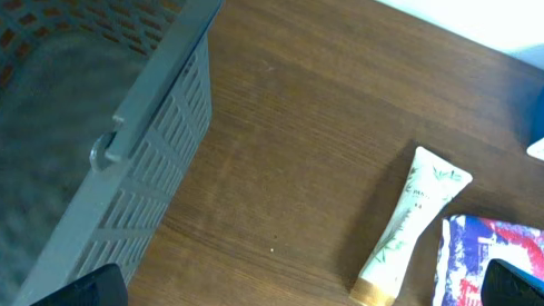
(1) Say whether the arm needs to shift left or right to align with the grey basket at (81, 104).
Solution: Left
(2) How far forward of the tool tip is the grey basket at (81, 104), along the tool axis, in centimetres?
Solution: 33.6 centimetres
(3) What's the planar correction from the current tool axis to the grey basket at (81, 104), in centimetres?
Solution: Left: 26.6 centimetres, down: 6.0 centimetres
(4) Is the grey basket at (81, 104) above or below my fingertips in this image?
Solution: Above
